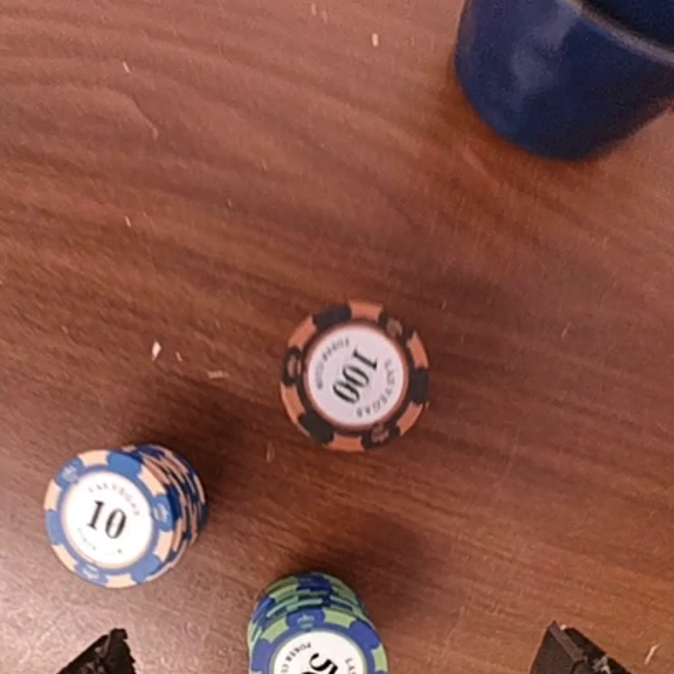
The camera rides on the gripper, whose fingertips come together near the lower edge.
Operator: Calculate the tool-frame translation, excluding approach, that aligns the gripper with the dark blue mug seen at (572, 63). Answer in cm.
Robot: right: 6.9 and up: 11.4
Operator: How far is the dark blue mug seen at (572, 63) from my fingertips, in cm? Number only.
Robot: 16.6
